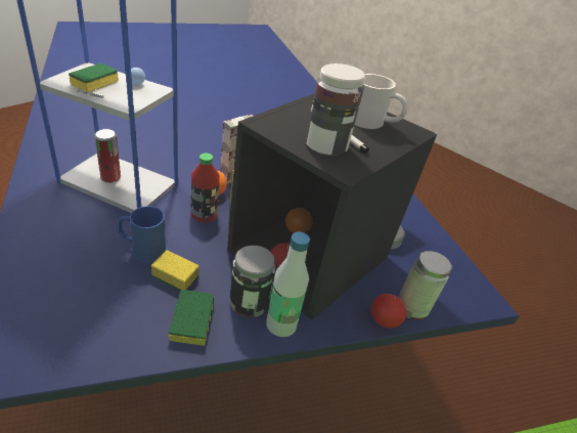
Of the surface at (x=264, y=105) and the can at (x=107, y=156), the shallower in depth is the can at (x=107, y=156).
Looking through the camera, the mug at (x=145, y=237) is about 89.0cm away.
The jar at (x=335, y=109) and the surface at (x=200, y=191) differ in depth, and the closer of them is the jar at (x=335, y=109).
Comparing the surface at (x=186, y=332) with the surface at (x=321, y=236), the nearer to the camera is the surface at (x=186, y=332).
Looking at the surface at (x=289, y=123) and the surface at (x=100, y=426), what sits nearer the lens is the surface at (x=289, y=123).
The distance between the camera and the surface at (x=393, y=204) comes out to 89.1cm.
